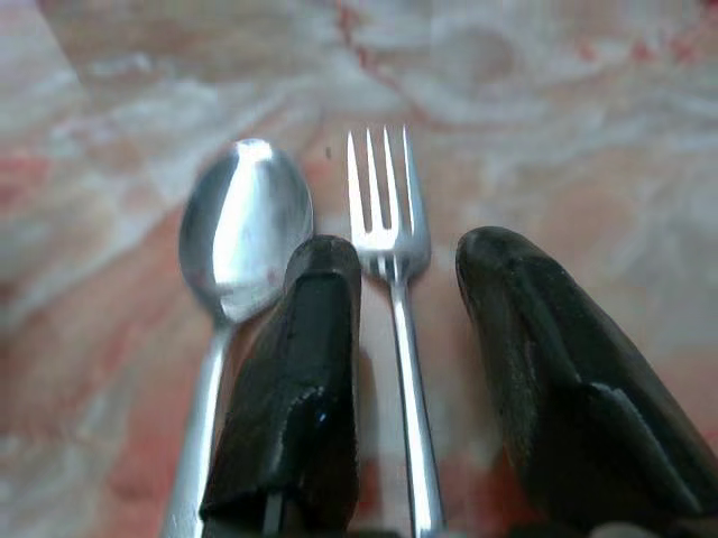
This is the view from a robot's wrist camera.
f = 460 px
**Question:** I need to know which of the spoon seen at 245,223 and the fork seen at 376,192 is farther from the camera.
**Answer:** the fork

**Question:** How far back from the lens is the surface at 590,200 in meters?
**Answer:** 0.136 metres

**Question:** Depth of the surface at 314,173 from the viewer in meters?
**Answer:** 0.158 metres

**Question:** quick q: the surface at 662,331 under 0.2 metres from the cam? (yes/no)
**Answer:** yes

